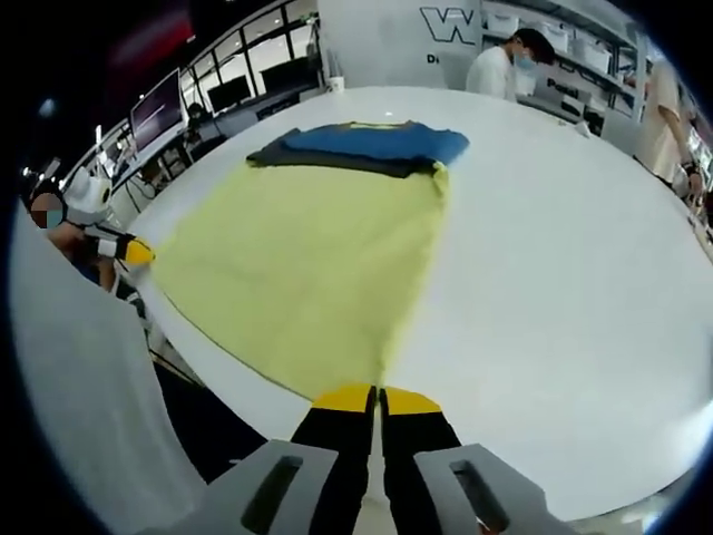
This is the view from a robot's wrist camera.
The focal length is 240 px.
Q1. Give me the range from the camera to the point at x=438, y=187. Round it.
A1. 23 cm

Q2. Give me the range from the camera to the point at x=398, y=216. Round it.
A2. 21 cm

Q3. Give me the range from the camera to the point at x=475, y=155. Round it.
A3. 28 cm

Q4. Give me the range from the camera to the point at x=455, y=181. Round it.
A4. 24 cm

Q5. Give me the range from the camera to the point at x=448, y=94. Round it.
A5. 68 cm

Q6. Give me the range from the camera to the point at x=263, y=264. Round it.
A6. 19 cm

